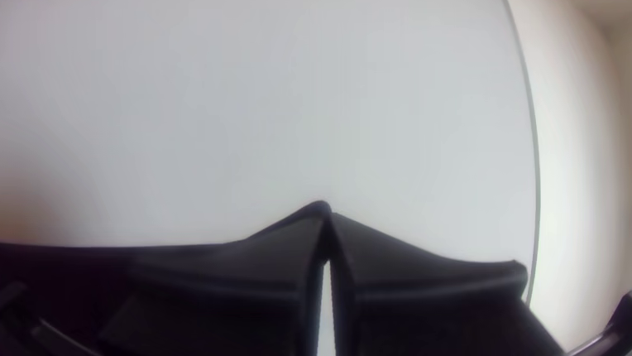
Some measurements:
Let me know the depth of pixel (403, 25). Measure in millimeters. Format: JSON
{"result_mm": 458}
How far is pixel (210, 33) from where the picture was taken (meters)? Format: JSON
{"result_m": 0.397}
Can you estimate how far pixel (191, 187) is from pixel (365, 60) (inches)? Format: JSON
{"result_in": 13.7}
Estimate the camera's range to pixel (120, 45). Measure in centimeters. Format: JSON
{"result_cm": 35.9}
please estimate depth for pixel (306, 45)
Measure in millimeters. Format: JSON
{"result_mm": 429}
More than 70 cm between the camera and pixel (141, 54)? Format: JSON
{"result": false}
